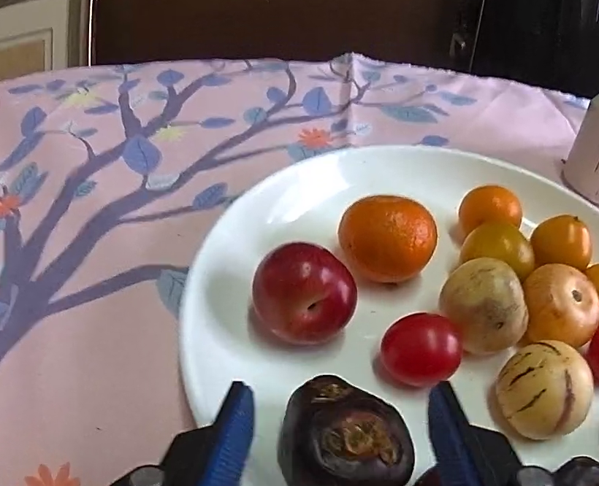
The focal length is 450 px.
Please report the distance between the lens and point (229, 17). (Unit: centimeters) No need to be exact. 91 cm
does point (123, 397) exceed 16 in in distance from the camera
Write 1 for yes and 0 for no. 0
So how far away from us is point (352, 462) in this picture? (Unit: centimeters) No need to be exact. 12 cm
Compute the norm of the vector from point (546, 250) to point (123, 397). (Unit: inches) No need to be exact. 8 in
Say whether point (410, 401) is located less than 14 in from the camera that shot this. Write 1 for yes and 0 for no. 1
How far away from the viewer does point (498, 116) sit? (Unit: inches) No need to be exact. 16 in
